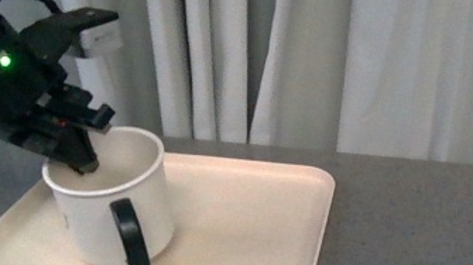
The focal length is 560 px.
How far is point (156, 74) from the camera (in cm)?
67.1
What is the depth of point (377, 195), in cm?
59.6
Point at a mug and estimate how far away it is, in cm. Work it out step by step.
Pixel: (115, 207)
Endpoints: (68, 226), (165, 180)
Size in pixels = √((165 − 68)² + (226 − 180)²) = 107 px
Actual size ≈ 8.8 cm
Distance = focal length × actual size ÷ size in pixels = 560 × 8.8 ÷ 107 = 46.1 cm
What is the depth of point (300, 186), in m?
0.604
